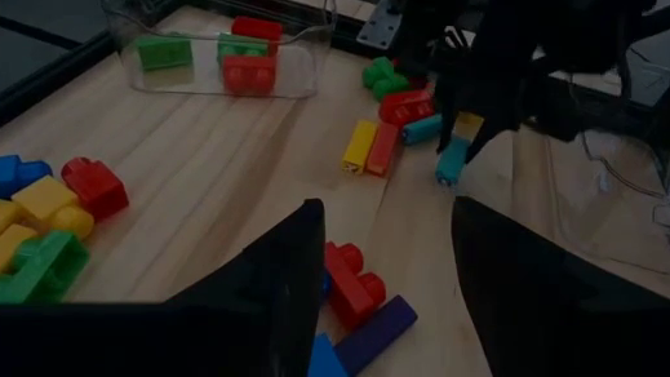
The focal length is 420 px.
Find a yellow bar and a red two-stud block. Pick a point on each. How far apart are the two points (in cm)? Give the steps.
Yellow bar: pixel (359, 145), depth ~ 47.0 cm
Red two-stud block: pixel (406, 107), depth ~ 51.3 cm
Difference across the image ~ 7.4 cm
Depth difference = 51.3 - 47.0 = 4.3 cm
Distance = sqrt(difference across the image**2 + depth difference**2) = sqrt(7.4**2 + 4.3**2) = 8.6 cm
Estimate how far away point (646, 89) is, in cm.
58.3
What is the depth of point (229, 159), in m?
0.44
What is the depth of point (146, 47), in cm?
50.2
